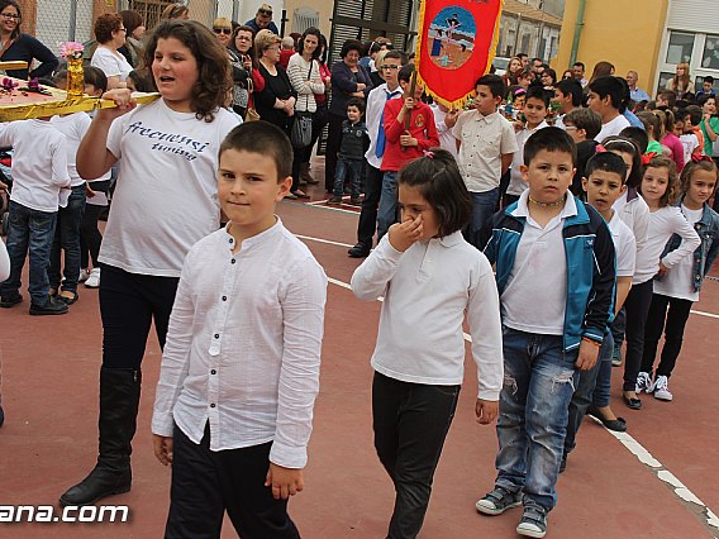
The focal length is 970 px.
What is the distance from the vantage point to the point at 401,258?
13.3ft

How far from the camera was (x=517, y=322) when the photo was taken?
4.56m

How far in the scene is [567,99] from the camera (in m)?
9.86

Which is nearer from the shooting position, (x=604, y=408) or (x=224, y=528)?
(x=224, y=528)

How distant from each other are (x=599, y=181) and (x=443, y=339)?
176cm

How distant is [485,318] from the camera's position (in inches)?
158

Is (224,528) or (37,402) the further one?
(37,402)

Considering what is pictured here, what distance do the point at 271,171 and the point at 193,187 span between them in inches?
41.1

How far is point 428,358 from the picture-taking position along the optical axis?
13.0 ft

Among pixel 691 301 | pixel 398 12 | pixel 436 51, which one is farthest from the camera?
pixel 398 12

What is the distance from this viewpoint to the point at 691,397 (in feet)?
22.9

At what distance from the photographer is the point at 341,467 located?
4.99 metres

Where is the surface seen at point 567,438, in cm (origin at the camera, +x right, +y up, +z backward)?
(114, -92, -531)

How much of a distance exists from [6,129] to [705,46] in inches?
929

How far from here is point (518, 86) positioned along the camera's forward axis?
15526 mm

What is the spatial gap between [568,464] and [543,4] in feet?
114

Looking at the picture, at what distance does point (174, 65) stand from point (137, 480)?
1.96 meters

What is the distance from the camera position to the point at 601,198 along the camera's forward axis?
5.28m

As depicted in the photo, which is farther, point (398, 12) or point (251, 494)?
point (398, 12)

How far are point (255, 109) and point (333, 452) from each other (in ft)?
26.6

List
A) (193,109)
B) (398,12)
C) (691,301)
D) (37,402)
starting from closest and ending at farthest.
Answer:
(193,109) < (37,402) < (691,301) < (398,12)

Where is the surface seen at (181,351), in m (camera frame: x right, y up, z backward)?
(-0.59, -0.27, -3.22)

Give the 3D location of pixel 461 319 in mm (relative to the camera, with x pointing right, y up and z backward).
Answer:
(425, -209, -4054)
